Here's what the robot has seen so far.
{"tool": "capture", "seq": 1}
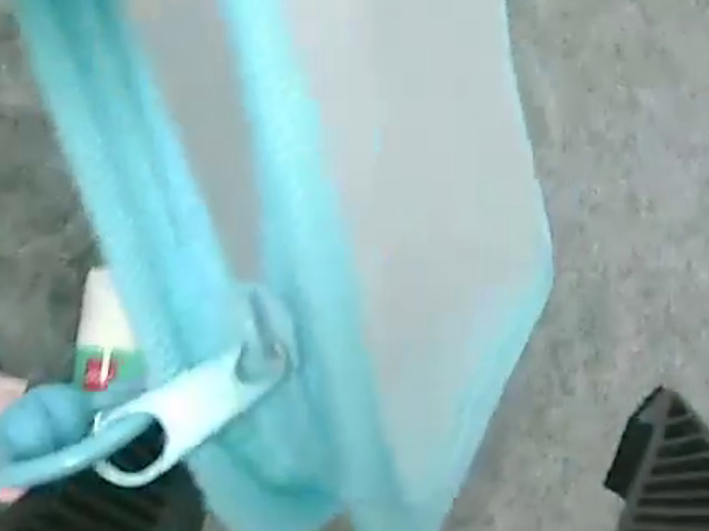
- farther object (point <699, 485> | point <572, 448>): point <572, 448>
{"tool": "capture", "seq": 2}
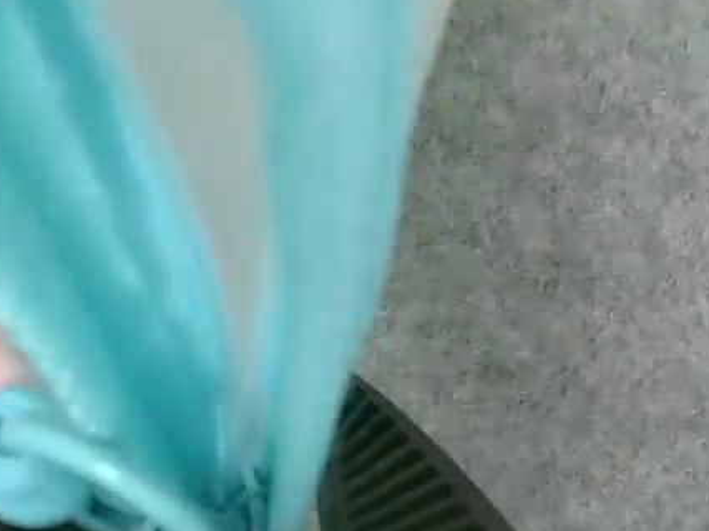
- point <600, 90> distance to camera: 26 centimetres
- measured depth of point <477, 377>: 25 centimetres
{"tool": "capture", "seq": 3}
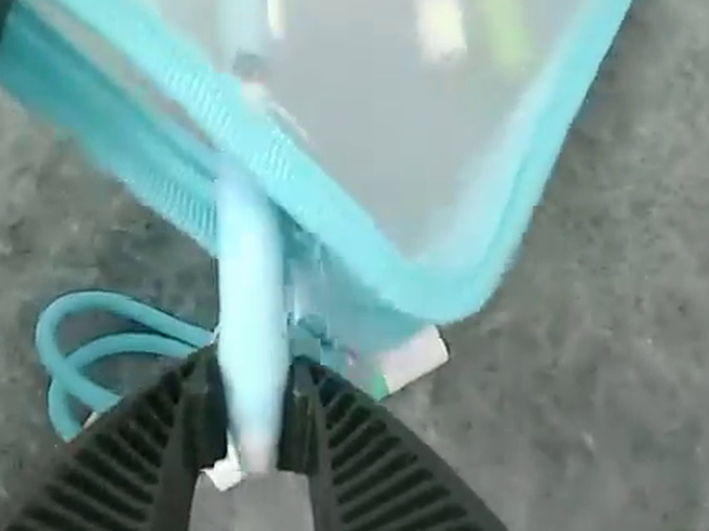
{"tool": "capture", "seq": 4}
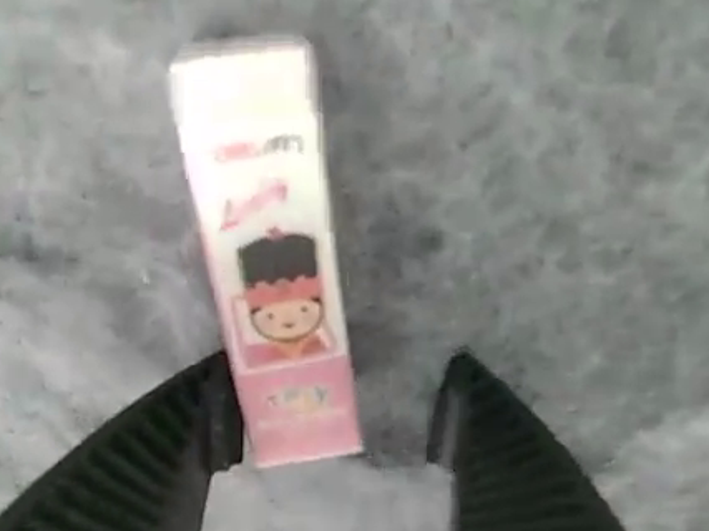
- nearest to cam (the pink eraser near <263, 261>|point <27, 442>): the pink eraser near <263, 261>
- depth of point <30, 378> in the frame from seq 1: 20 centimetres
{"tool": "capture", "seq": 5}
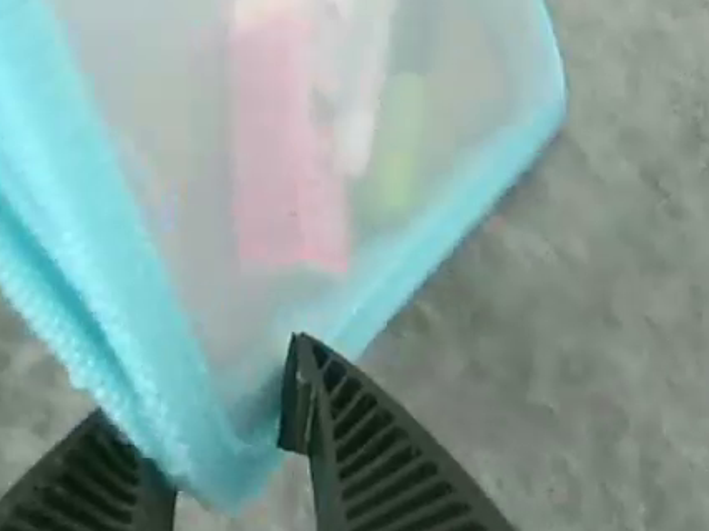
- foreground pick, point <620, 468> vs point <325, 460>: point <325, 460>
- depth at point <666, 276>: 26 centimetres
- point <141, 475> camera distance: 9 centimetres
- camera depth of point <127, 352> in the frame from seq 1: 20 centimetres
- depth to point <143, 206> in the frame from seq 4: 11 centimetres
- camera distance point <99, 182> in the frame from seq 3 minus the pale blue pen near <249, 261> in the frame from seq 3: 10 centimetres
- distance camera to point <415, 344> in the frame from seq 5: 24 centimetres
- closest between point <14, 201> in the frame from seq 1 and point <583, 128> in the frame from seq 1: point <14, 201> in the frame from seq 1
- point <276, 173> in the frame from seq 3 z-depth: 14 centimetres
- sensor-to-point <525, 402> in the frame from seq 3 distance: 25 centimetres
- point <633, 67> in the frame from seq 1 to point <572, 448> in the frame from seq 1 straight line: 16 centimetres
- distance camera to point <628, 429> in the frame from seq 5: 25 centimetres
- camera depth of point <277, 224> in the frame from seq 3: 14 centimetres
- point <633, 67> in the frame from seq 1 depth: 33 centimetres
